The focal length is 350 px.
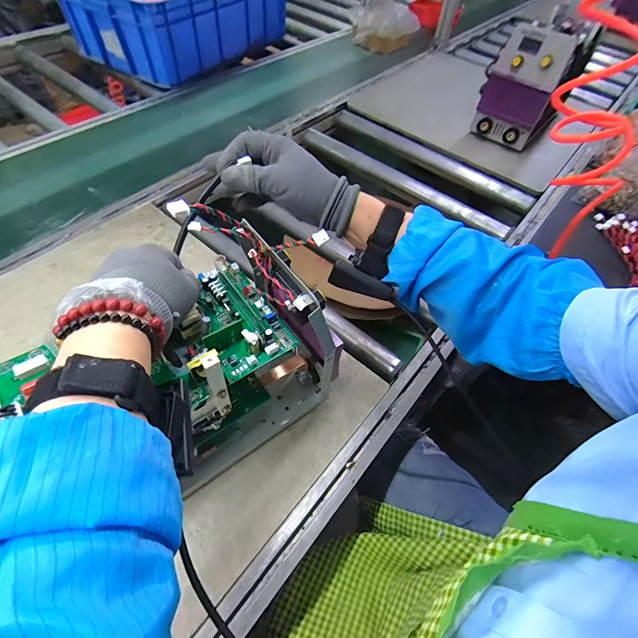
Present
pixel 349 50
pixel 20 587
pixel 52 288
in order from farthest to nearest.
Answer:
pixel 349 50, pixel 52 288, pixel 20 587

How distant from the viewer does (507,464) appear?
2.962ft

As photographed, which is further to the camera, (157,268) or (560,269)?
(560,269)

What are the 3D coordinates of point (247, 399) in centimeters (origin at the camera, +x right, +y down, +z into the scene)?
(-8.0, 9.1, 39.6)

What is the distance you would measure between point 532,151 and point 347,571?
1.026 meters

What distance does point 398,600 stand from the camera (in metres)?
0.482

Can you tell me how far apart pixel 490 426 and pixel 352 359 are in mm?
547

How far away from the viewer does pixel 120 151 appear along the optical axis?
2.681 ft

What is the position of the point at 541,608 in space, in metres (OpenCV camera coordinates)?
(0.131, 0.170, 0.207)

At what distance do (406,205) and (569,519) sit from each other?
30.80 inches

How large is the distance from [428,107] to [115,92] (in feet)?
5.168

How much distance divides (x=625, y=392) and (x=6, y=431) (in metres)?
0.371

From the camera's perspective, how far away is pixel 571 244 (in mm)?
717

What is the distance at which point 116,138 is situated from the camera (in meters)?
0.830

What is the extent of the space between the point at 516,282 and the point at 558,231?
73.1 centimetres

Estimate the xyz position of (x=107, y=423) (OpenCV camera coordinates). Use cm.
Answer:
(-9.7, 4.8, 16.2)

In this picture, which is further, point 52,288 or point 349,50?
point 349,50

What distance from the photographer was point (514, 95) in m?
0.837

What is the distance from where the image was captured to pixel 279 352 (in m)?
0.334

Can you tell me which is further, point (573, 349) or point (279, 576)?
point (279, 576)

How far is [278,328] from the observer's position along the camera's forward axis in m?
0.346

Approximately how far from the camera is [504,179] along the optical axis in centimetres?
85.2

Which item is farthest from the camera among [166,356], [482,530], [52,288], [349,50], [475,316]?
[349,50]
